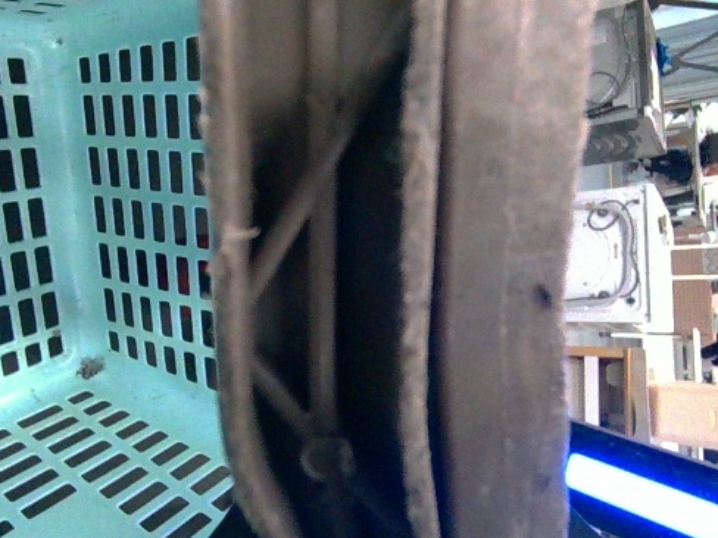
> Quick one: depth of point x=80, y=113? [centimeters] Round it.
31 centimeters
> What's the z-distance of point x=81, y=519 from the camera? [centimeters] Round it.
26 centimeters
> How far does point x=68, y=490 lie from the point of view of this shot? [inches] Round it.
11 inches
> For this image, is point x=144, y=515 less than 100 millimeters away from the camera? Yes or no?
No
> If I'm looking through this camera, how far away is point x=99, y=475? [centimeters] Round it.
28 centimeters
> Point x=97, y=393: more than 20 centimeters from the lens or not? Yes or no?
Yes
